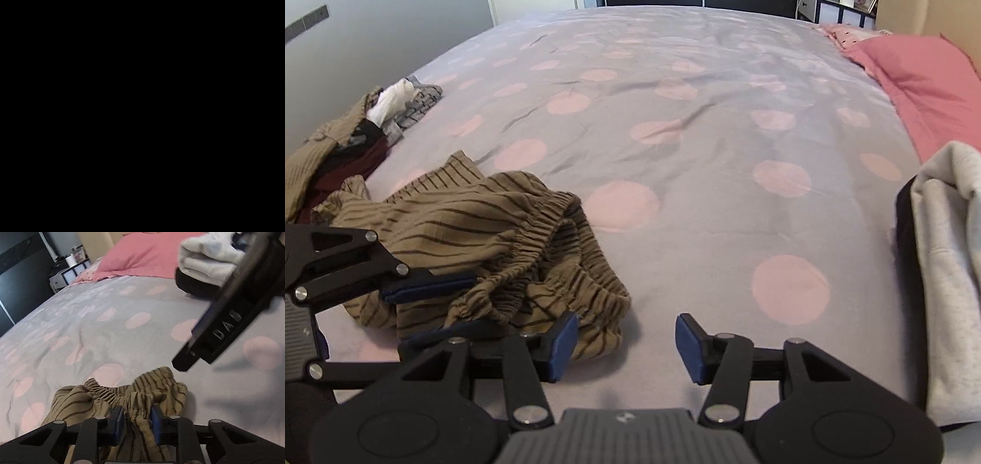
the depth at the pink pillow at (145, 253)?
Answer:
about 814 millimetres
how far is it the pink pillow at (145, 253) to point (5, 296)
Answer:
about 1969 millimetres
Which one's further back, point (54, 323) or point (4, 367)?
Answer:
point (54, 323)
